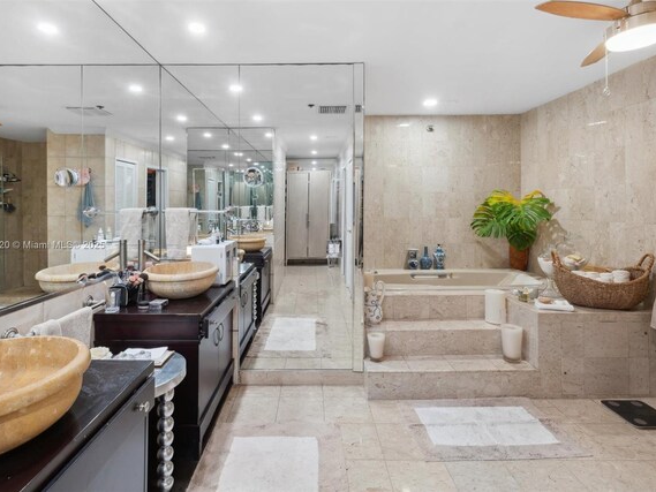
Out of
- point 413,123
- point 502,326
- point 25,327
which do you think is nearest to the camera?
point 25,327

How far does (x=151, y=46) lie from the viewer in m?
2.73

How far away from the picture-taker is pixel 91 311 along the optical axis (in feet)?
6.56

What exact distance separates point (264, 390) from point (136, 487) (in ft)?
6.05

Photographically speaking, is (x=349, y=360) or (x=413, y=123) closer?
(x=349, y=360)

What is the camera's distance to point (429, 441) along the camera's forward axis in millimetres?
2424

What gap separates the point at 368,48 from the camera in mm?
2835

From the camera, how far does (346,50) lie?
285cm

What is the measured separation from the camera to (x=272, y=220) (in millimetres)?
4080

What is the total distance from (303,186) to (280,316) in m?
1.36

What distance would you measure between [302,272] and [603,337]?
8.54ft

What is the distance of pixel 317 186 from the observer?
3.98 meters

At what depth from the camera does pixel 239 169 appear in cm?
371

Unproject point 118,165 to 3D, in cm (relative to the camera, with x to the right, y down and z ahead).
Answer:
(-124, -48, 231)

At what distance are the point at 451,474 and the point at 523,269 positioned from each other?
3242 mm

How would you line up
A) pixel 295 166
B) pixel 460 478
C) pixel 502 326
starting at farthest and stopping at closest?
pixel 295 166, pixel 502 326, pixel 460 478

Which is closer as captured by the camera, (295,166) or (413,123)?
(295,166)

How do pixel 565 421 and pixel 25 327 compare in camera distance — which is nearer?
pixel 25 327

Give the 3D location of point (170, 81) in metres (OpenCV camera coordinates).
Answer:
(-1.26, -1.31, 3.11)

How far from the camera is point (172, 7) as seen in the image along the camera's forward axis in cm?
227

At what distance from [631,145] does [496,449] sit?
267cm

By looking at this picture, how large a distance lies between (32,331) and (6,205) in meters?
0.50

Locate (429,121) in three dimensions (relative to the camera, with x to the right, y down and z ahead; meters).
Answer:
(1.25, -1.54, 4.85)
